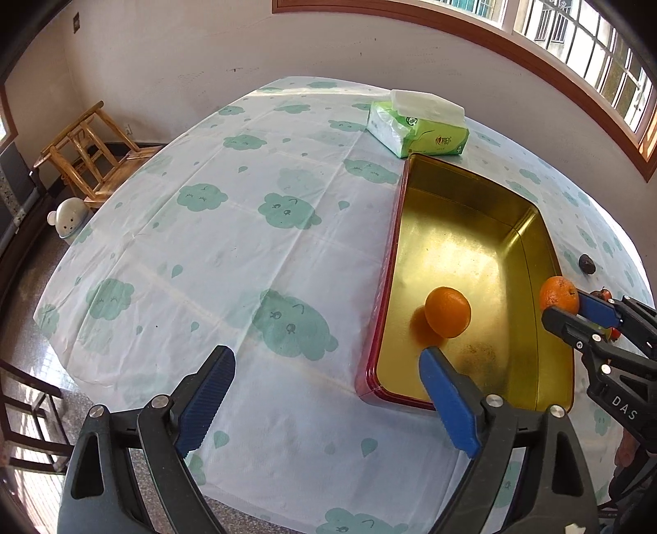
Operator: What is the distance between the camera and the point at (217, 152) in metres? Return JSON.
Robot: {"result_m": 0.300}
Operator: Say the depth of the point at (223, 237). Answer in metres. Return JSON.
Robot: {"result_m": 0.222}
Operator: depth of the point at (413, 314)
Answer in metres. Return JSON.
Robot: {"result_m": 0.193}
